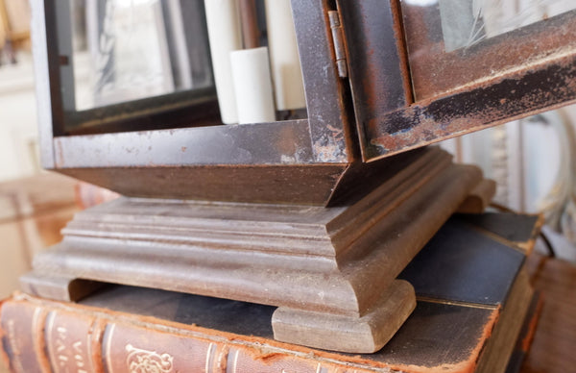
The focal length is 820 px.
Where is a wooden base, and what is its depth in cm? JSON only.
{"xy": [267, 253], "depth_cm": 51.5}
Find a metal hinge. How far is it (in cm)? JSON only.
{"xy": [338, 43], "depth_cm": 45.3}
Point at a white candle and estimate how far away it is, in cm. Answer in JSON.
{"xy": [252, 86], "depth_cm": 54.4}
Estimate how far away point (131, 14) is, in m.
0.722
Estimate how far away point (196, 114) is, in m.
0.686
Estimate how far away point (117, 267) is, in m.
0.574
